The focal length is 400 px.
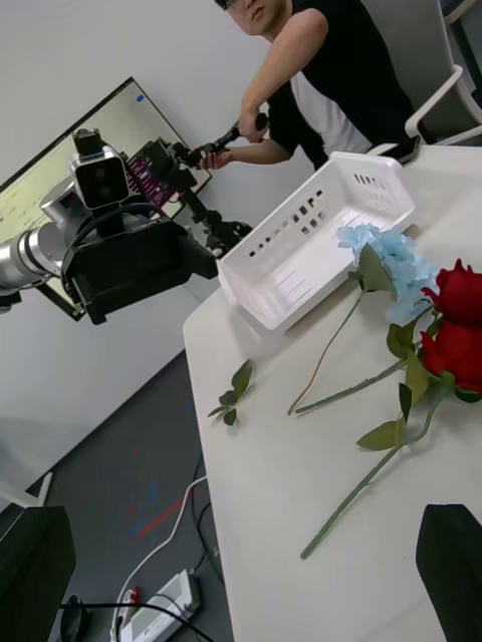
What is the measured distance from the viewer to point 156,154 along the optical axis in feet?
3.37

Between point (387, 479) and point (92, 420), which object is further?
point (92, 420)

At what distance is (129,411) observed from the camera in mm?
2782

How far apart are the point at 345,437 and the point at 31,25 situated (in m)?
2.37

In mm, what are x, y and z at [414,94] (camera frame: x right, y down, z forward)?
(544, -697, 1193)

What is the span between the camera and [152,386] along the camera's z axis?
2.79 meters

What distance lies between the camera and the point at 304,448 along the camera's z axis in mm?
534

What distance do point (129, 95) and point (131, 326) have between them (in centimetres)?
136.4

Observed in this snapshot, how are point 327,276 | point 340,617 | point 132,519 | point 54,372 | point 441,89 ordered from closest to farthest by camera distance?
1. point 340,617
2. point 327,276
3. point 441,89
4. point 132,519
5. point 54,372

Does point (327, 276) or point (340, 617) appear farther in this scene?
point (327, 276)

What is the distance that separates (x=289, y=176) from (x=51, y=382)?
2.10m

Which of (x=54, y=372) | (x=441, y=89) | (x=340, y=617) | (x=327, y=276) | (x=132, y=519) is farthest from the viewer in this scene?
(x=54, y=372)

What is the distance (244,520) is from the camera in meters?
0.52

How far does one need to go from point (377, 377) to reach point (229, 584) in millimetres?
318

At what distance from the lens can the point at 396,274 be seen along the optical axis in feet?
1.75

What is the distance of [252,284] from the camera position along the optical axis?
927mm

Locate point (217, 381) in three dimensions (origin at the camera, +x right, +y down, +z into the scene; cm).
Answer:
(-3.8, 12.0, 80.3)

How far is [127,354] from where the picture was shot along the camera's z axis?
2.73m

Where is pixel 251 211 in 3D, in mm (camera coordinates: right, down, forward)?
(101, -724, 2566)

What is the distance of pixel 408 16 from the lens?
3.539ft

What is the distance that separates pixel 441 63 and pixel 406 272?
3.192 feet

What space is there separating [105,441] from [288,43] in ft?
8.26

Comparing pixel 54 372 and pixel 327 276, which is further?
pixel 54 372
